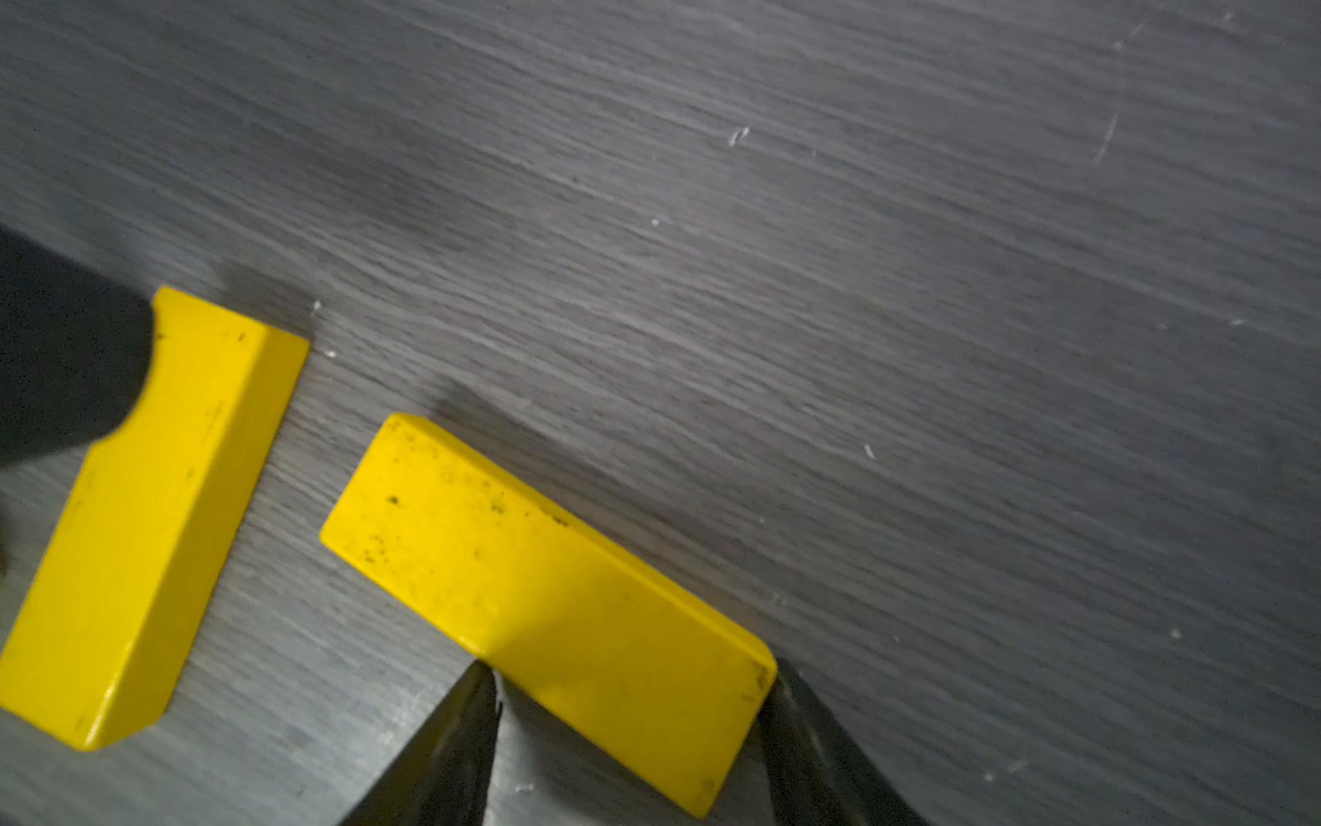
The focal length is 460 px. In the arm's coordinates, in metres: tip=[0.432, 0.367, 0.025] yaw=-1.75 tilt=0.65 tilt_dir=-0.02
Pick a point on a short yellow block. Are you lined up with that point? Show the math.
Short yellow block: pixel (543, 601)
Where the gripper would land if lowered straight down: (643, 679)
Offset right in the picture ≈ -0.018 m
Offset up in the picture ≈ 0.016 m
Picture right, in the arm's axes = (cos(yaw), sin(yaw)) = (cos(-1.75), sin(-1.75)) = (-0.178, -0.984)
Picture up, in the arm's axes = (-sin(yaw), cos(yaw)) = (0.984, -0.178)
Move = offset right * picture right + offset up * picture up = -0.018 * (-0.178, -0.984) + 0.016 * (0.984, -0.178) = (0.019, 0.015) m
Target = tip + move = (0.432, 0.367) + (0.019, 0.015) = (0.451, 0.382) m
Length of the move = sqrt(0.019^2 + 0.015^2) = 0.024 m
Lined up (within 0.02 m)? 0.024 >= 0.02, so no
